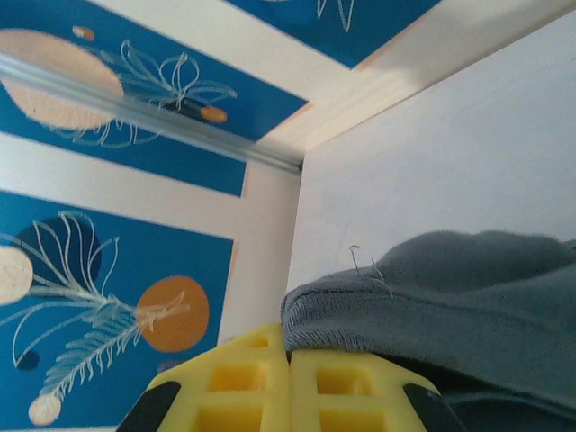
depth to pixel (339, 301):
0.09 meters.
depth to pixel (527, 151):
0.43 meters.
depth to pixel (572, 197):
0.37 meters.
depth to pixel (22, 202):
0.67 meters.
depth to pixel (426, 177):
0.56 meters.
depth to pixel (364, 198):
0.68 meters.
